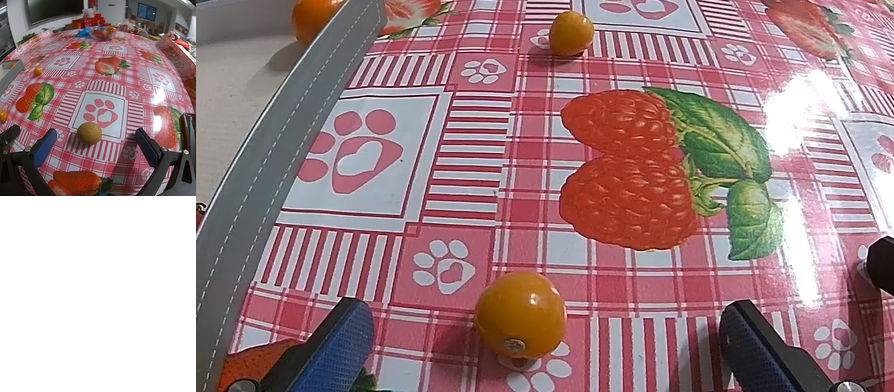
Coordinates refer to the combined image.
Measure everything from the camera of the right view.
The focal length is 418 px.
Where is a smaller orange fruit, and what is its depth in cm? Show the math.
Position in the image: (570, 32)
Edges: (549, 27), (591, 44)
Apparent span = √((591 − 549)² + (44 − 27)²) = 45 px
True span ≈ 2.1 cm
Depth = focal length × true span / apparent span = 418 × 2.1 / 45 = 19.5 cm
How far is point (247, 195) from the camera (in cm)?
11.3
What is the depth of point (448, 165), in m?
0.149
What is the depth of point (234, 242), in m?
0.107
